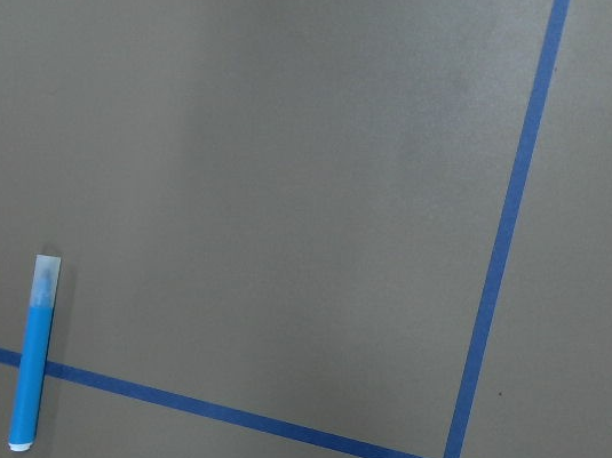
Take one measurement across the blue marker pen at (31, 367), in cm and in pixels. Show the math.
Real size ~ 13.1 cm
Endpoints: (19, 450), (49, 256)
Size in the image = sqrt((49 - 19)**2 + (450 - 256)**2) = 196 px
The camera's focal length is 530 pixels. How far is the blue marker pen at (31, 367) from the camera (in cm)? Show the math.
Distance from the camera = focal length * real size / size in the image = 530 * 13.1 / 196 = 35.4 cm
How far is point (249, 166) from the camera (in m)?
0.36
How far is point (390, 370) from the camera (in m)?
0.35
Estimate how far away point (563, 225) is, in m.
0.34
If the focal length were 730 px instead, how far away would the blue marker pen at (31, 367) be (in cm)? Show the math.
Distance from the camera = focal length * real size / size in the image = 730 * 13.1 / 196 = 48.8 cm
